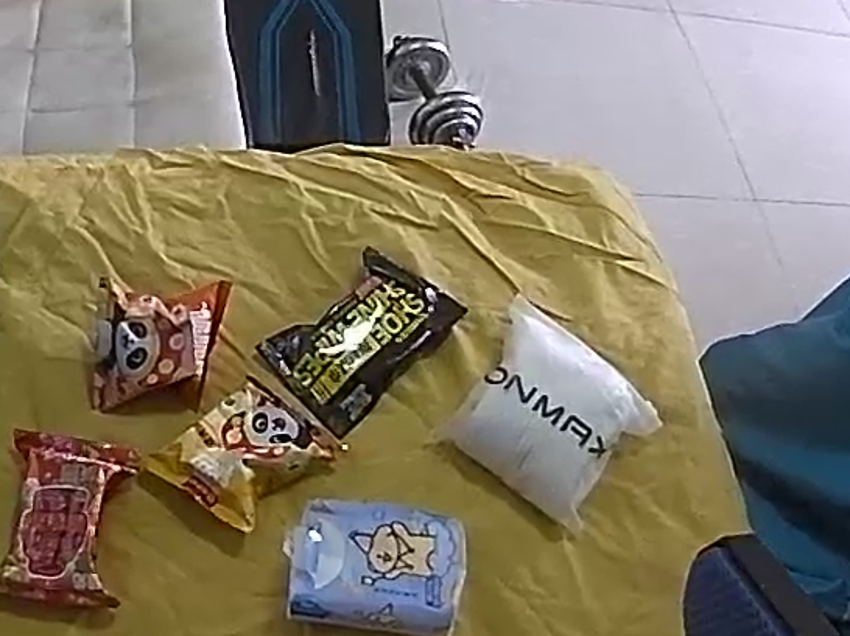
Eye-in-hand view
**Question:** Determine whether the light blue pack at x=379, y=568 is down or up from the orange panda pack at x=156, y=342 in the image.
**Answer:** Down

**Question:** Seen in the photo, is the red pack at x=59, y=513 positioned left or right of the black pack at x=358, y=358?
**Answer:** Left

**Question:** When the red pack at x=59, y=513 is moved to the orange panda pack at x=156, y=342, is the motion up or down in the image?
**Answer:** Up

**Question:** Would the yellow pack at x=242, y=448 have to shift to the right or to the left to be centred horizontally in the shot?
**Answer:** Right

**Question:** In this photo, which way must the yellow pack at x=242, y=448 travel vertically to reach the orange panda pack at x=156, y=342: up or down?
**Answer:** Up

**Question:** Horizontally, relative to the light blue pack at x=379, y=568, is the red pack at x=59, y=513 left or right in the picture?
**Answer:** Left

